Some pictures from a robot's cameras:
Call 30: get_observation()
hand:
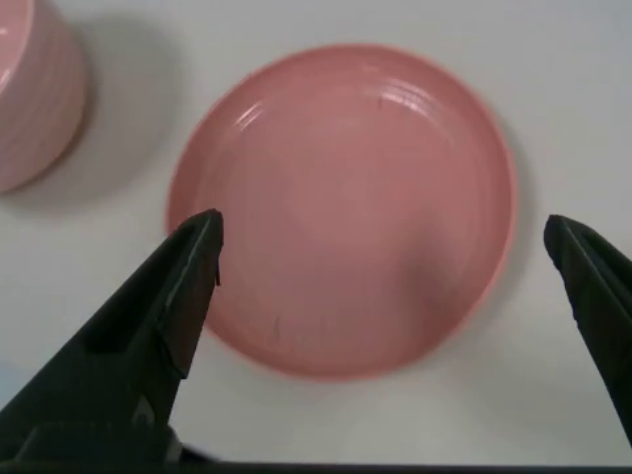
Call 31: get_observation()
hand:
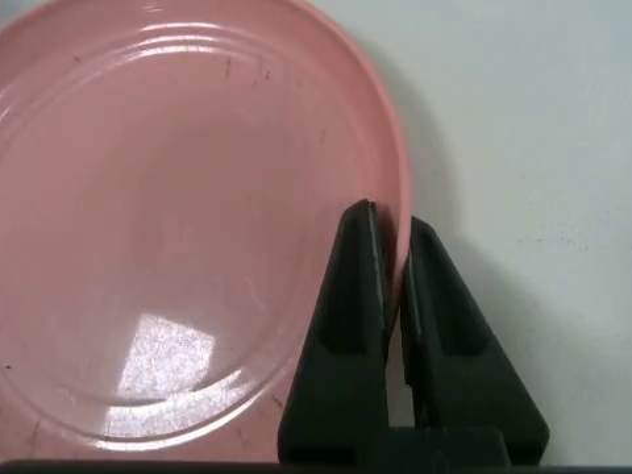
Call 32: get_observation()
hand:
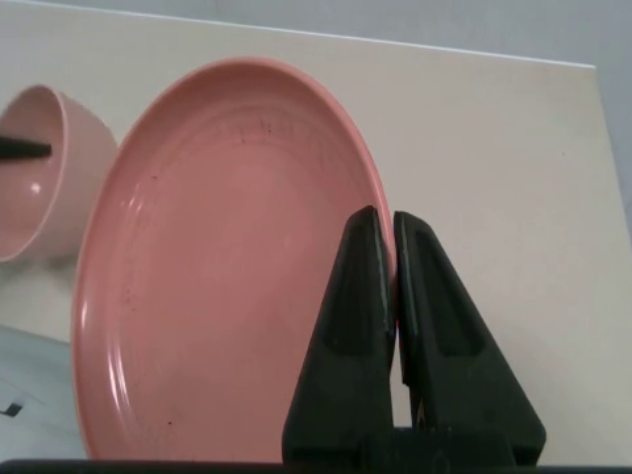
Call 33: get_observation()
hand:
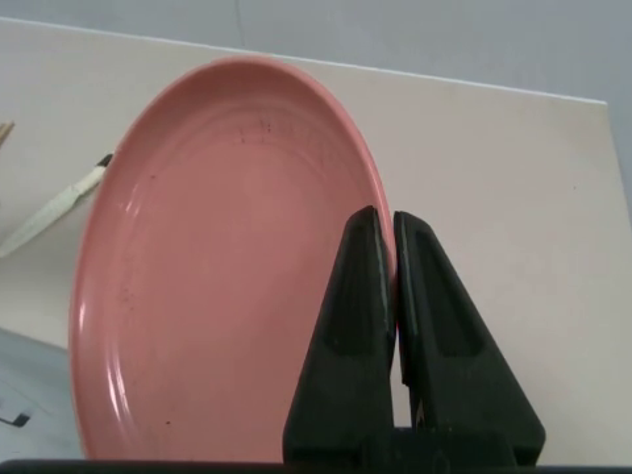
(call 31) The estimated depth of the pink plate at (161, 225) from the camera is 5.7 inches.
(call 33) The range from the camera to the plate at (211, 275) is 7.7 inches.
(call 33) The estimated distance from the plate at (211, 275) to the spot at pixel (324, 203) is 2.6 inches.
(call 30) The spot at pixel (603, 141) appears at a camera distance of 8.8 inches.
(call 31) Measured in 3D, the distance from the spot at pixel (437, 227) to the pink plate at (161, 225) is 3.5 inches.
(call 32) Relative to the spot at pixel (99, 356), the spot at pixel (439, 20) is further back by 17.3 inches.
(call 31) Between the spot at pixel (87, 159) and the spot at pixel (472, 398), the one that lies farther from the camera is the spot at pixel (87, 159).
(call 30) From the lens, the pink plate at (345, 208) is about 9.7 inches away.
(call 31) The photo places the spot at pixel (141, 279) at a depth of 5.5 inches.
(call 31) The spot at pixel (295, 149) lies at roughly 5.5 inches from the camera.
